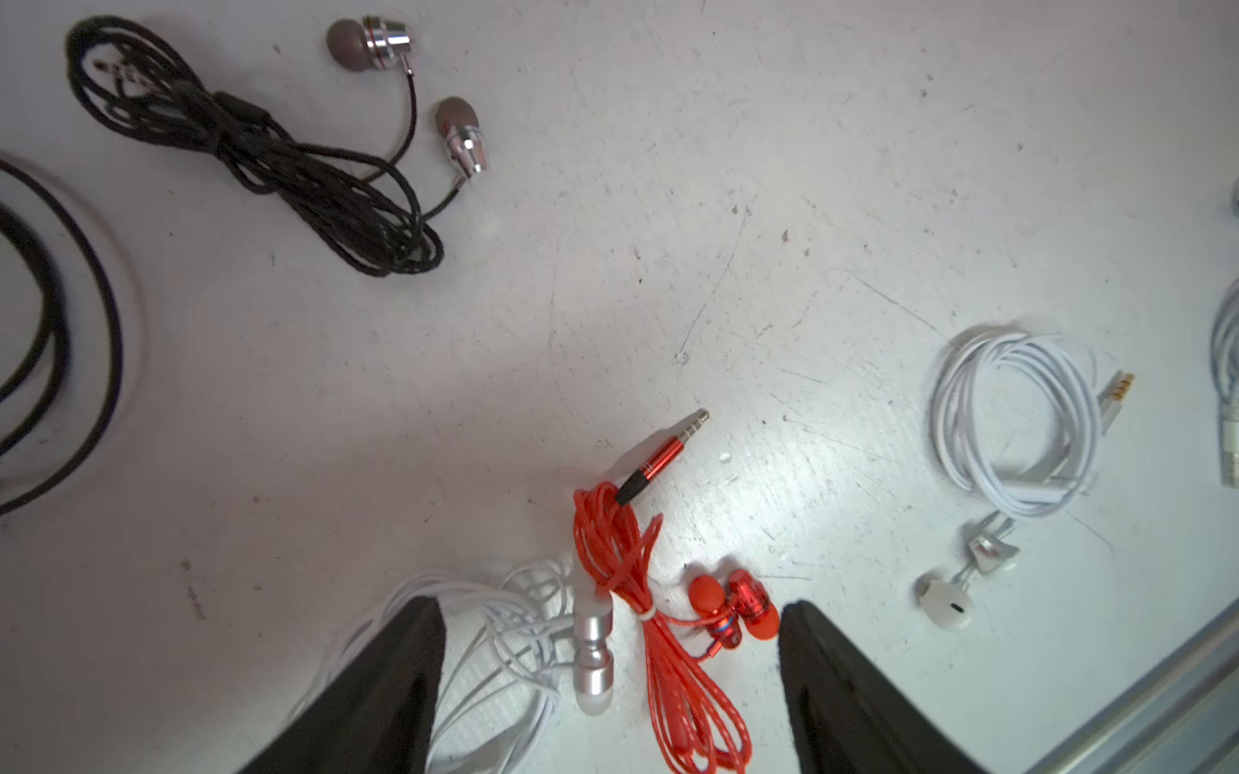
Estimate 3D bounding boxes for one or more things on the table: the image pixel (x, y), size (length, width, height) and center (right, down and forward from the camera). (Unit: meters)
black cable: [359, 204]; [0.102, 0.030, 0.018]; [-0.097, -0.061, 0.121] m
white earphones: [592, 622]; [0.040, 0.012, 0.015]; [-0.009, 0.075, 0.138] m

